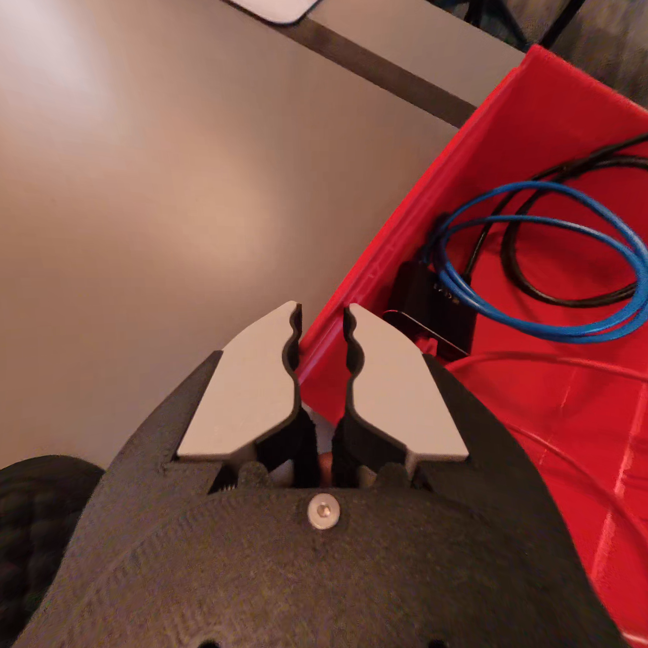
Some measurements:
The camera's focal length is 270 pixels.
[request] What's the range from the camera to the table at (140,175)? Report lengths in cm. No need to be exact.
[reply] Around 24 centimeters
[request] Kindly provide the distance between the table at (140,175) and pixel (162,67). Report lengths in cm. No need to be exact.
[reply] Around 13 centimeters
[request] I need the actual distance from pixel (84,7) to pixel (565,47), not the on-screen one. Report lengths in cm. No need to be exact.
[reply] Around 257 centimeters
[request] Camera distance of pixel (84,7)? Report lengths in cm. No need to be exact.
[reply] Around 28 centimeters
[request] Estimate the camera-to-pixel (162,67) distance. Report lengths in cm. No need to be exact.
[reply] Around 27 centimeters
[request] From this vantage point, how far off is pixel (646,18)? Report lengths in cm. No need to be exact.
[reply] Around 187 centimeters
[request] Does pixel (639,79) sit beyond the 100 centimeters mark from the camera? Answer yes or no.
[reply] Yes
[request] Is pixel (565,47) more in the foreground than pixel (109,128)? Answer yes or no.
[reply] No
